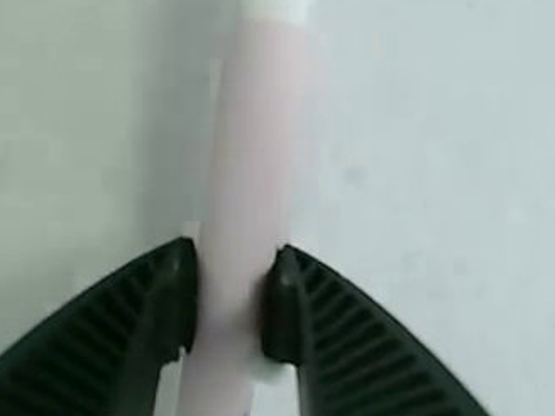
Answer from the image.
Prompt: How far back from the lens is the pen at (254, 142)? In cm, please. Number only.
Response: 12.4

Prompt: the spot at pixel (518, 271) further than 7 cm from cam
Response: Yes

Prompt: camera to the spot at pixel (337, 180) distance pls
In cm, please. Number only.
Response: 13.9

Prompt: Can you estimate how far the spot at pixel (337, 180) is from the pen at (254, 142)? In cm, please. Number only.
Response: 2.1

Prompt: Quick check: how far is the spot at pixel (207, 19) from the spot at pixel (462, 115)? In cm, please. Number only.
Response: 4.9

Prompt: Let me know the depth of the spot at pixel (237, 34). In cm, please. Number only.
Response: 12.5

